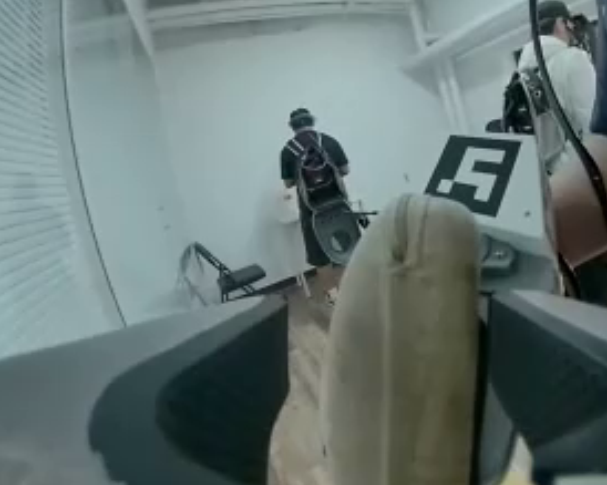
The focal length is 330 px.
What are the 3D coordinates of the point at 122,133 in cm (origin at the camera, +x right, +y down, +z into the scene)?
(-79.2, -41.5, 136.4)

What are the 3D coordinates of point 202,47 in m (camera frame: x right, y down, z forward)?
(-1.037, -1.757, 2.828)

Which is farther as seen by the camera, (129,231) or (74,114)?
(129,231)

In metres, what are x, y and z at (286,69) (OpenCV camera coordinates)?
(-0.222, -1.690, 3.079)

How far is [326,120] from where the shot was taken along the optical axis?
10.745 feet

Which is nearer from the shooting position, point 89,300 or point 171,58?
point 89,300

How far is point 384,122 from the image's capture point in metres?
3.46

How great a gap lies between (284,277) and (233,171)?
110.7 cm

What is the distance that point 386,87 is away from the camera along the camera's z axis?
11.151ft

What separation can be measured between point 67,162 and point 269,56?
2781 millimetres

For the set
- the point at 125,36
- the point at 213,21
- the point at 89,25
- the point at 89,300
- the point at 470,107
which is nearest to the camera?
the point at 89,300

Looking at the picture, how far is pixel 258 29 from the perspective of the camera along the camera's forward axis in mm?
2936

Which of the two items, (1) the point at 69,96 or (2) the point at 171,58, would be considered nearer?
(1) the point at 69,96

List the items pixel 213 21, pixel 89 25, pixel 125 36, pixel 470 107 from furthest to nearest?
pixel 470 107 → pixel 213 21 → pixel 125 36 → pixel 89 25

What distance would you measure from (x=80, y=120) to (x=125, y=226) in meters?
0.41

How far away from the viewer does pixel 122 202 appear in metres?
1.21

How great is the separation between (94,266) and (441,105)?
3947 mm

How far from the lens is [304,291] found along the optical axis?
3.18 m

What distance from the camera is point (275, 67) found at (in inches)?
120.05

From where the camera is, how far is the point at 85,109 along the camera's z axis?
928 millimetres

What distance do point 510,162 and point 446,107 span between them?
383.3cm

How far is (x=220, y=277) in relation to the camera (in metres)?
2.90

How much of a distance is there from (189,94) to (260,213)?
4.202ft
